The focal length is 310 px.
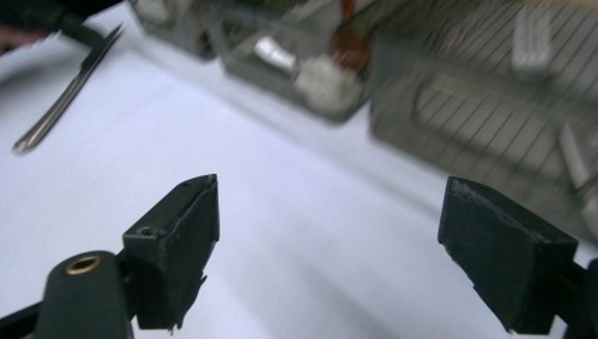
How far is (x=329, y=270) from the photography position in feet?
0.536

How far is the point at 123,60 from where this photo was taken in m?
0.366

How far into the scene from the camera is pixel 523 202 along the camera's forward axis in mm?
157

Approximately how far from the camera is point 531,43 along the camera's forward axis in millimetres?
258

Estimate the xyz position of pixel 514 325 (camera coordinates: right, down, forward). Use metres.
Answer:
(0.048, 0.035, 0.067)

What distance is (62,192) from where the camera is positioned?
0.236 meters

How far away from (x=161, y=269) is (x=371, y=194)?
14.7 centimetres

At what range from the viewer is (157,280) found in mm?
64

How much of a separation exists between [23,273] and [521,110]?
0.292 metres

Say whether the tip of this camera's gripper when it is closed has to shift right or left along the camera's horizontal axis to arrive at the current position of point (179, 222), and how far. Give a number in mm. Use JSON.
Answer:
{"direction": "left", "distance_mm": 35}

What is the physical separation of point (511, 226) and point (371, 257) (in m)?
0.103

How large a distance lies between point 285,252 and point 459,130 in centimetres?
14.2

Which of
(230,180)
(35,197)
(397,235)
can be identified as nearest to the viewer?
(397,235)

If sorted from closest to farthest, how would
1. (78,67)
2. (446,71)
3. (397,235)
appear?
(446,71)
(397,235)
(78,67)

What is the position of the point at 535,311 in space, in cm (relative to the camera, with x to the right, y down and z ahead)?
(5.1, 3.0, 6.5)

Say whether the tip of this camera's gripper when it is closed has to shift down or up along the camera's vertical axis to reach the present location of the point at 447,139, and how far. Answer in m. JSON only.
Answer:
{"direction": "up", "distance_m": 0.023}

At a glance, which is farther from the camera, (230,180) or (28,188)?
(28,188)

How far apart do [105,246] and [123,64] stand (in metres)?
0.251

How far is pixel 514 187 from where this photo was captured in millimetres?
155

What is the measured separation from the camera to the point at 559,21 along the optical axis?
10.70 inches

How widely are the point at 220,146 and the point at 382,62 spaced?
0.442 ft

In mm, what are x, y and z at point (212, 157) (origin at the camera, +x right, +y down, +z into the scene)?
(-65, -9, 232)

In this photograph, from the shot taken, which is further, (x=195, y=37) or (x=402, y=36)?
(x=195, y=37)

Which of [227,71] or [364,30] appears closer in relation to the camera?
[364,30]

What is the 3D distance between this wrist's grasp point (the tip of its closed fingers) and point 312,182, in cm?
9.0

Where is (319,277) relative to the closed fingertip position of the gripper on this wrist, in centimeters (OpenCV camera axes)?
(0.2, 5.0, 5.0)

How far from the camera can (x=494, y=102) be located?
0.136m
